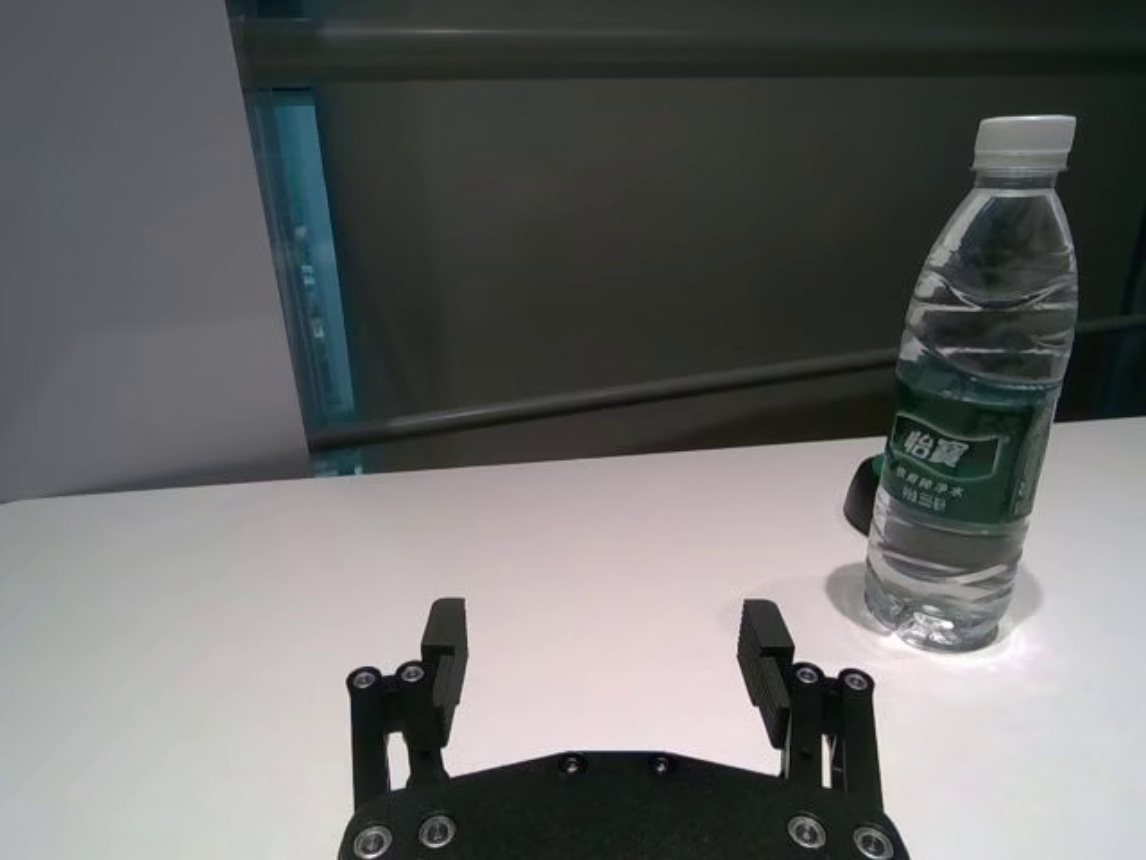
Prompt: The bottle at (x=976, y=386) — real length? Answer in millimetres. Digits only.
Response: 232

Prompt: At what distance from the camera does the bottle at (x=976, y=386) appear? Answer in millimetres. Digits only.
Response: 280

